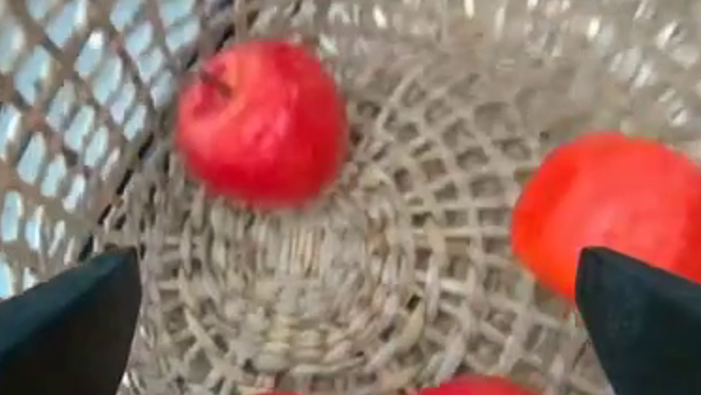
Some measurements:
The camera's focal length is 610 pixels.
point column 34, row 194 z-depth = 259 mm
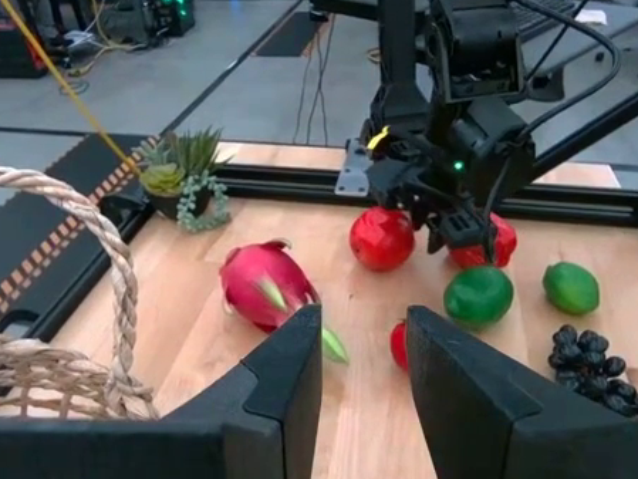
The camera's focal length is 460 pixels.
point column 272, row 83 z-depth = 3539 mm
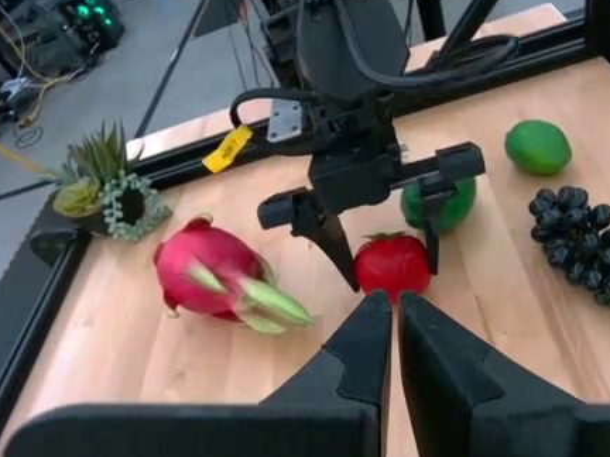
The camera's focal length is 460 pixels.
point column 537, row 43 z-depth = 573 mm
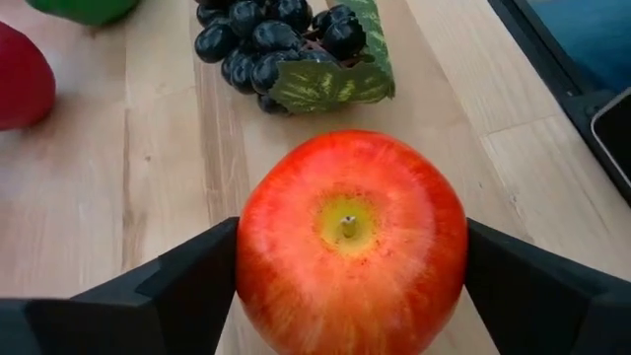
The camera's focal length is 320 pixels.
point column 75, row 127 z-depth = 197 mm
